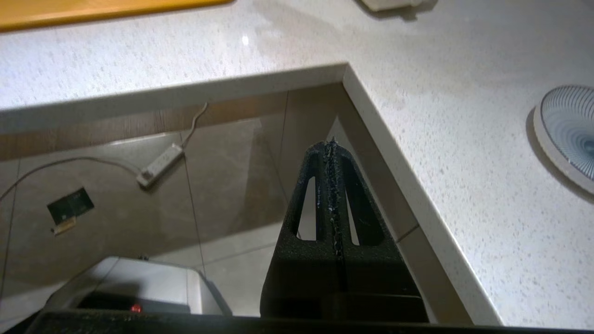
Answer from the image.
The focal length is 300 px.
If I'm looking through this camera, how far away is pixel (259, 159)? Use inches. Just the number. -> 51.3
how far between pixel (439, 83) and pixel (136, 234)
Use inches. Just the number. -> 42.5
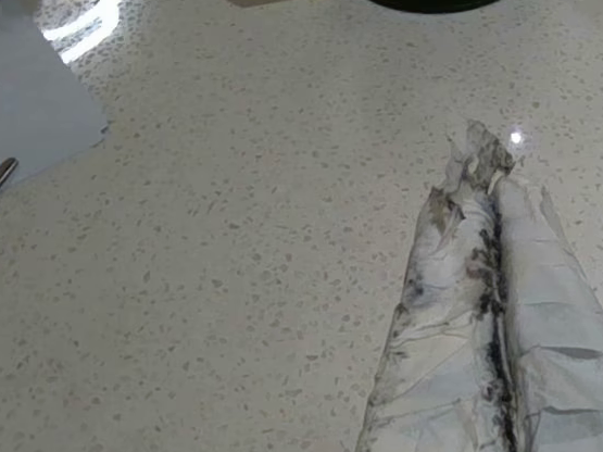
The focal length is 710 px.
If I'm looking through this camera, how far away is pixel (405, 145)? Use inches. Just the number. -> 15.1
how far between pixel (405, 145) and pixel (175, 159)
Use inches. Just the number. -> 5.1
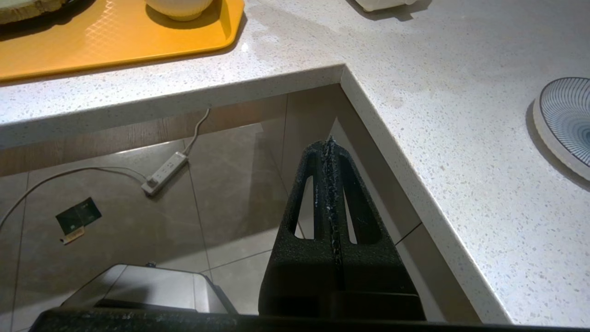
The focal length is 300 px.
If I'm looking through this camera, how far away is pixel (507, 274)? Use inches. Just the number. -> 11.0
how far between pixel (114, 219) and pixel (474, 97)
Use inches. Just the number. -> 47.2
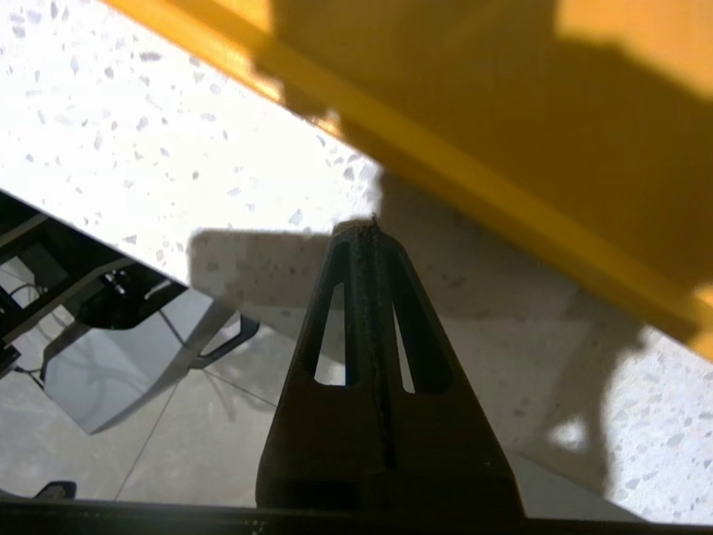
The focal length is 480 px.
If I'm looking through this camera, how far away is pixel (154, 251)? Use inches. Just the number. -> 5.6
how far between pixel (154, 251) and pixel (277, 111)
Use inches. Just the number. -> 2.2
